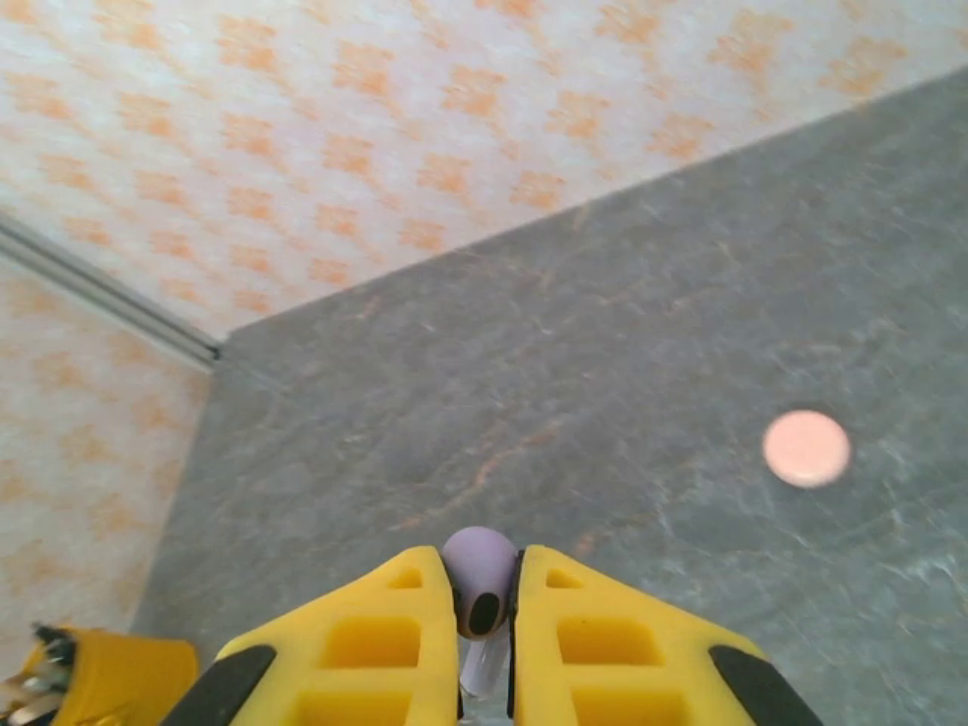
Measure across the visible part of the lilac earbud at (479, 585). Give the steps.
Actual size: about 1.7 cm
Edge pixels: (479, 527), (479, 639)
Size in the image = 639 - 527 = 112 px
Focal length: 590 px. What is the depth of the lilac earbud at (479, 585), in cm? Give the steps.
Depth = focal length * actual size / size in the image = 590 * 1.7 / 112 = 9.0 cm
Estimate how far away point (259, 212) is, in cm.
65.3
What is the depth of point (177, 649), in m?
0.573
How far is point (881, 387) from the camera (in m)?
0.379
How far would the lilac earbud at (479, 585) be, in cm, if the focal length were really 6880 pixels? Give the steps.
Depth = focal length * actual size / size in the image = 6880 * 1.7 / 112 = 104.4 cm
